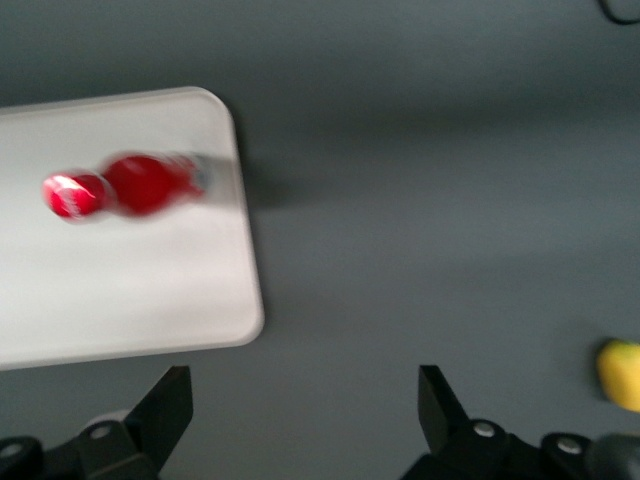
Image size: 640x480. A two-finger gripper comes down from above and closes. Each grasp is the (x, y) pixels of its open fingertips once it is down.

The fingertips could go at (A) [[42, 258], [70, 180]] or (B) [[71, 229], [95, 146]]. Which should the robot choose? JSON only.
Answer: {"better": "B", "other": "finger_hits_object"}

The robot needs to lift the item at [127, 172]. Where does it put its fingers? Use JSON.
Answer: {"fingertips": [[106, 151], [123, 228]]}

